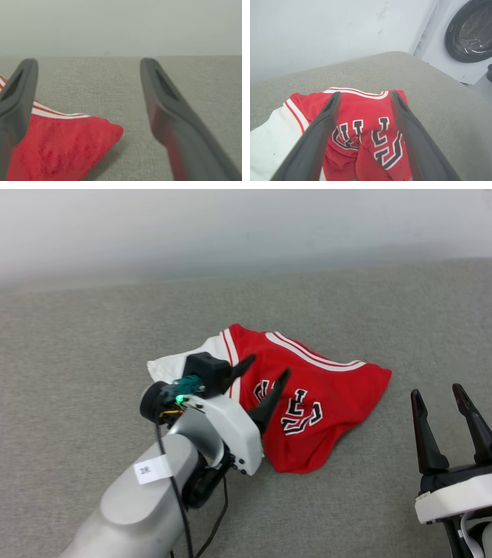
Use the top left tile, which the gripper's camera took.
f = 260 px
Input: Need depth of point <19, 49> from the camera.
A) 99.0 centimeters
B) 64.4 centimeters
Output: B) 64.4 centimeters
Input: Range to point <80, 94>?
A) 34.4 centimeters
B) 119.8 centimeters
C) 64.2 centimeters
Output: A) 34.4 centimeters
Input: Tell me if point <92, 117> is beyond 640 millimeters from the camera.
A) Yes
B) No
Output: B) No
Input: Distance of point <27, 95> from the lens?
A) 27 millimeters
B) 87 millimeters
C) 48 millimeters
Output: B) 87 millimeters
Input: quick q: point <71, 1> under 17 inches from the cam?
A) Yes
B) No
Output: B) No
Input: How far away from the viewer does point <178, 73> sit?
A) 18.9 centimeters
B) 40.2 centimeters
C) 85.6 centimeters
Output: B) 40.2 centimeters
